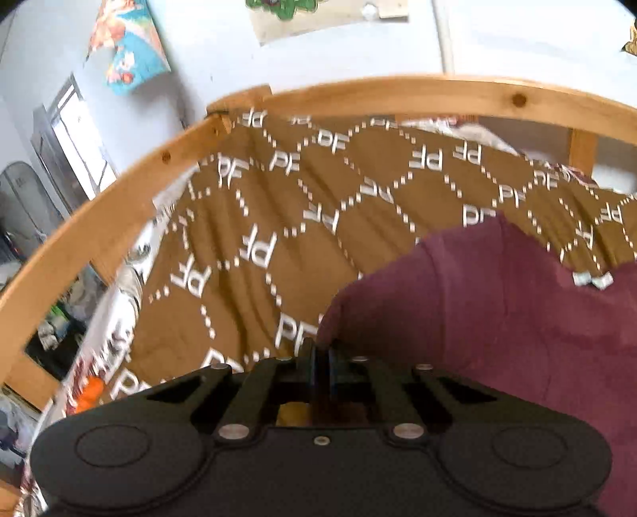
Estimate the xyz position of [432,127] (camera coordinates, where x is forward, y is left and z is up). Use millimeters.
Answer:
(323, -139, 184)

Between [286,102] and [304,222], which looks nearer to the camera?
[304,222]

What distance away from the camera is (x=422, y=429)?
0.197ft

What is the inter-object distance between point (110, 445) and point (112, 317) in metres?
0.244

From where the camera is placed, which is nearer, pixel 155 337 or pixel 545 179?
pixel 155 337

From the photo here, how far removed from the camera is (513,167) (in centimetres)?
26.8

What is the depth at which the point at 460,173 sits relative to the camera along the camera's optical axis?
10.39 inches

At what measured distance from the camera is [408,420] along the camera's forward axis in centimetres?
6.5

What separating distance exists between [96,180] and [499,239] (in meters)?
1.259

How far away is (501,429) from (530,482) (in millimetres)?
20

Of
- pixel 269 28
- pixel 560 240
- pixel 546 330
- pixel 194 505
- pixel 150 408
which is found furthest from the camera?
pixel 269 28

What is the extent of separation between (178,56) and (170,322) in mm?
582

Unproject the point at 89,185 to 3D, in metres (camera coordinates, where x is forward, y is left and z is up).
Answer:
(0.822, 0.866, 0.332)

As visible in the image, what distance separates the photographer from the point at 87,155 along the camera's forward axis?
78.1 centimetres

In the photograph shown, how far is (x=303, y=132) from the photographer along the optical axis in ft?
0.942

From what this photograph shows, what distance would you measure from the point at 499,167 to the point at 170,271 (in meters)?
0.343

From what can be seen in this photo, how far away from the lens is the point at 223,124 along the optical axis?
435mm

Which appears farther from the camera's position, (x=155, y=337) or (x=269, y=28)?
(x=269, y=28)

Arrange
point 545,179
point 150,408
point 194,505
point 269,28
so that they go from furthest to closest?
point 269,28, point 545,179, point 150,408, point 194,505

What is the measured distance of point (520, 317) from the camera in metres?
0.204

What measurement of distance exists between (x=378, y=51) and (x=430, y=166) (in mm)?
251

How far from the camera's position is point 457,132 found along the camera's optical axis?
1.019 ft

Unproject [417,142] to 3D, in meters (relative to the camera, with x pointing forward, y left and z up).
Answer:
(0.276, -0.099, 0.137)
